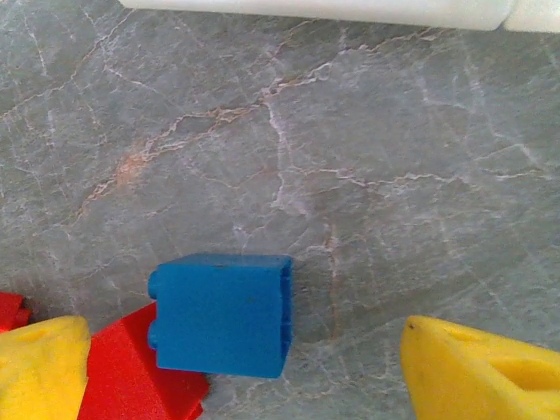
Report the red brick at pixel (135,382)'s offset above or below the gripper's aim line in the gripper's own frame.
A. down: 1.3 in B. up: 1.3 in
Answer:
A.
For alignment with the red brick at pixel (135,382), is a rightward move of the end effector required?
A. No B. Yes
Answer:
A.
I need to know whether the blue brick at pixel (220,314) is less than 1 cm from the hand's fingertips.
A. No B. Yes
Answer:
A.
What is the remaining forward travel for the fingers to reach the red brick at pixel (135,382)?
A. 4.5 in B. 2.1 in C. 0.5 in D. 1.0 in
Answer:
C.
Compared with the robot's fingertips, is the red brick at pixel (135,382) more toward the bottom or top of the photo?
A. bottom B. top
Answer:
A.
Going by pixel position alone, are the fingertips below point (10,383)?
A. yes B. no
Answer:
B.
